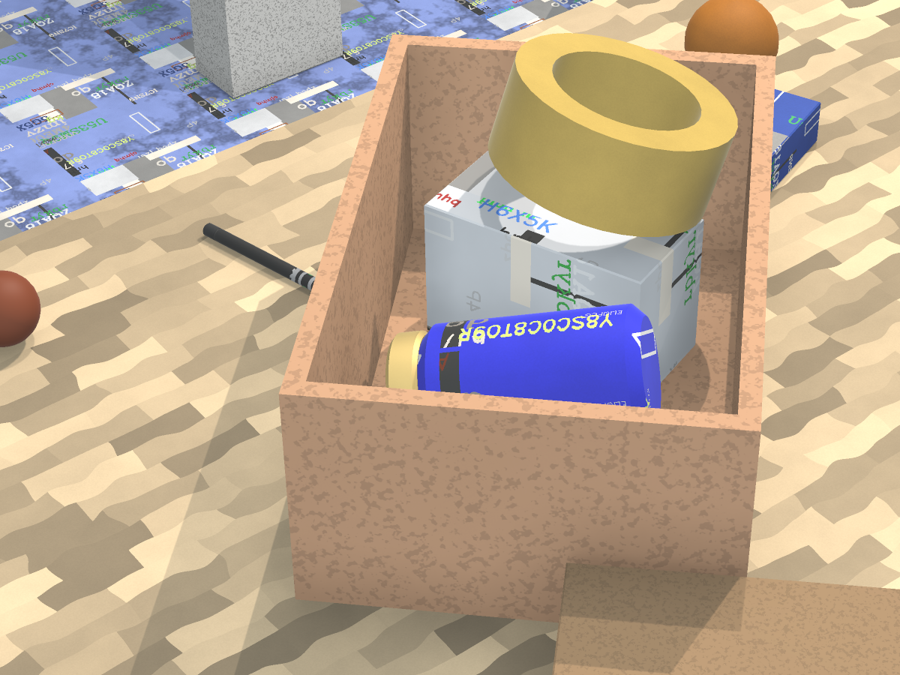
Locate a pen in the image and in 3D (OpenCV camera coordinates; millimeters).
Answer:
(259, 256), at (-104, -44, 1178)

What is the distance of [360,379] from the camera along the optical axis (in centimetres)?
105.6

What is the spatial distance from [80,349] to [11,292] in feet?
0.157

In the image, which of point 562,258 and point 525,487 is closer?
point 525,487

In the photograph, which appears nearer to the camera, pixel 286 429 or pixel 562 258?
pixel 286 429

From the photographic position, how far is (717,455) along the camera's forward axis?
0.893m

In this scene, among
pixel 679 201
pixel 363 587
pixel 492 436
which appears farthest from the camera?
pixel 679 201

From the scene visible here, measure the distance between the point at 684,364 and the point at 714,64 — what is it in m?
0.155

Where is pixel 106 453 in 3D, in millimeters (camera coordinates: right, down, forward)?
(-168, 57, 1060)

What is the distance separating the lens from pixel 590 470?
907 mm

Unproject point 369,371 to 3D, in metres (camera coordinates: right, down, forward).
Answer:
(-0.040, 0.017, 1.083)

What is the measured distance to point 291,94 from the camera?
2.666 m

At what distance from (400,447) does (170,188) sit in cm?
38.0

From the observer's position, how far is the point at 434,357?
981 mm

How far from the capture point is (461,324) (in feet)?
3.263

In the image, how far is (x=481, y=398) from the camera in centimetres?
90.1

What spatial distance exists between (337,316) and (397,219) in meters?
0.170

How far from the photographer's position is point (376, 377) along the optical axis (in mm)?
1099
